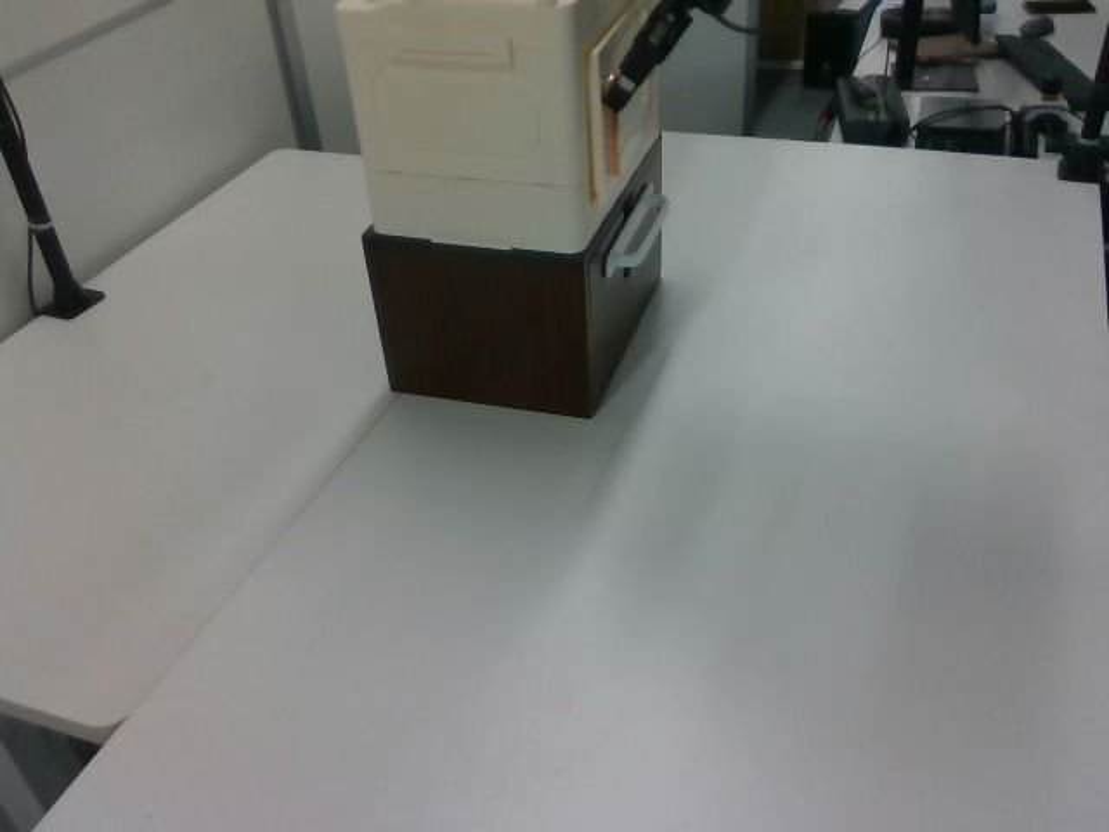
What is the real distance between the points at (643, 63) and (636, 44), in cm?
2.1
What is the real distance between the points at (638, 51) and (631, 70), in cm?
2.9
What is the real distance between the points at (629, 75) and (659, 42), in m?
0.067
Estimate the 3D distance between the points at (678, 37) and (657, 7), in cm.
3.3
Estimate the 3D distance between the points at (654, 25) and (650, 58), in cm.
3.2
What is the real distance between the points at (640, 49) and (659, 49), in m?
0.024
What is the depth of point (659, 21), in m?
0.959
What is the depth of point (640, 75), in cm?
98.9
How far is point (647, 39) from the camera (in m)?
0.948
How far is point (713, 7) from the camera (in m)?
0.953
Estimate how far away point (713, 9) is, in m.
0.955
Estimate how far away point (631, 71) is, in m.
0.993
